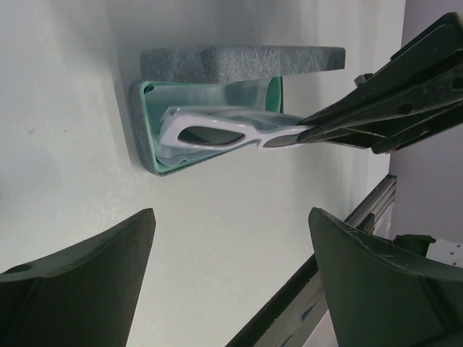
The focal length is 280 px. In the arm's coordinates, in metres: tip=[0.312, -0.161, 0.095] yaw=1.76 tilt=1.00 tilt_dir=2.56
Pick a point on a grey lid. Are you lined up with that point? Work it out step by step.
Grey lid: pixel (239, 61)
Where the gripper would land if lowered vertically: (142, 181)
Offset right in the image ~ 0.013 m
Offset up in the image ~ 0.076 m
Image right, in the arm's axes = (cos(yaw), sin(yaw)) = (cos(1.76), sin(1.76)) = (-0.188, 0.982)
Image up, in the arm's axes = (-sin(yaw), cos(yaw)) = (-0.982, -0.188)
Move = offset right * image right + offset up * image up = 0.013 * (-0.188, 0.982) + 0.076 * (-0.982, -0.188) = (-0.077, -0.002) m
Goal = tip + move = (0.312, -0.161) + (-0.077, -0.002) = (0.235, -0.163) m
Distance to move = sqrt((-0.077)**2 + (-0.002)**2) = 0.077 m
Lined up (within 0.02 m)? 0.077 >= 0.02, so no
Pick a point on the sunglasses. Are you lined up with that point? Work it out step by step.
Sunglasses: pixel (218, 130)
Where the gripper would land if lowered vertically: (142, 181)
Offset right in the image ~ 0.043 m
Offset up in the image ~ 0.037 m
Image right, in the arm's axes = (cos(yaw), sin(yaw)) = (cos(1.76), sin(1.76)) = (-0.188, 0.982)
Image up, in the arm's axes = (-sin(yaw), cos(yaw)) = (-0.982, -0.188)
Move = offset right * image right + offset up * image up = 0.043 * (-0.188, 0.982) + 0.037 * (-0.982, -0.188) = (-0.044, 0.035) m
Goal = tip + move = (0.312, -0.161) + (-0.044, 0.035) = (0.268, -0.126) m
Distance to move = sqrt((-0.044)**2 + 0.035**2) = 0.056 m
Lined up (within 0.02 m)? 0.056 >= 0.02, so no
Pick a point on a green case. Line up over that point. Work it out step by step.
Green case: pixel (148, 141)
Where the gripper would land if lowered vertically: (142, 181)
Offset right in the image ~ 0.000 m
Offset up in the image ~ 0.032 m
Image right, in the arm's axes = (cos(yaw), sin(yaw)) = (cos(1.76), sin(1.76)) = (-0.188, 0.982)
Image up, in the arm's axes = (-sin(yaw), cos(yaw)) = (-0.982, -0.188)
Move = offset right * image right + offset up * image up = 0.000 * (-0.188, 0.982) + 0.032 * (-0.982, -0.188) = (-0.031, -0.006) m
Goal = tip + move = (0.312, -0.161) + (-0.031, -0.006) = (0.281, -0.167) m
Distance to move = sqrt((-0.031)**2 + (-0.006)**2) = 0.032 m
Already lined up (within 0.02 m)? 0.032 >= 0.02, so no
